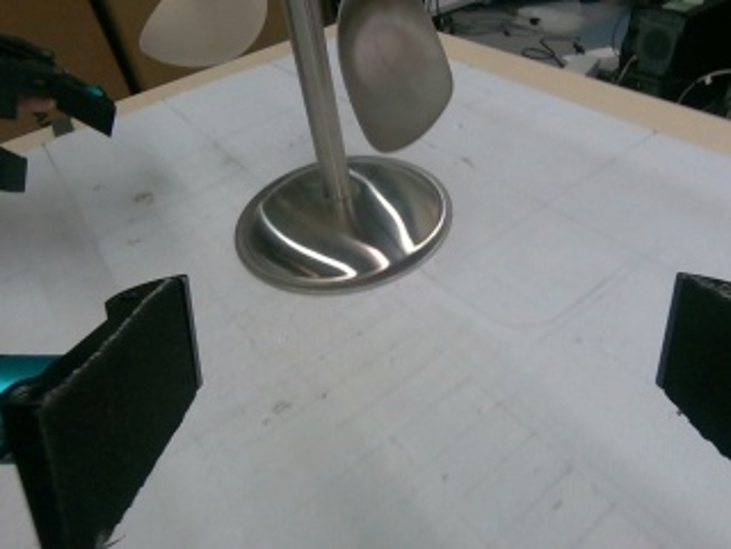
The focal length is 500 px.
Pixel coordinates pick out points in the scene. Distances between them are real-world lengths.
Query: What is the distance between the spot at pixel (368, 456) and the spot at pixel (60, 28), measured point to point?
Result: roughly 1.878 metres
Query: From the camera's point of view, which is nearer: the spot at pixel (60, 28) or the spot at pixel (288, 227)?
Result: the spot at pixel (288, 227)
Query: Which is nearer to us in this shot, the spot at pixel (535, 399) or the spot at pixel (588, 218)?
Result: the spot at pixel (535, 399)
